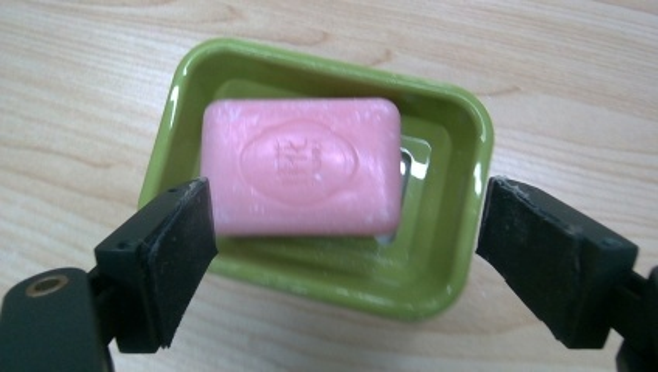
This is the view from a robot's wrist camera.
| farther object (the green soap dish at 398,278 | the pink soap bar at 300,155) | green soap dish |
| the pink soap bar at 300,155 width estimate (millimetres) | 48 |
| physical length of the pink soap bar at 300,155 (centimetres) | 7.1 |
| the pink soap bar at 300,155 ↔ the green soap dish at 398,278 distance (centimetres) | 7.3 |
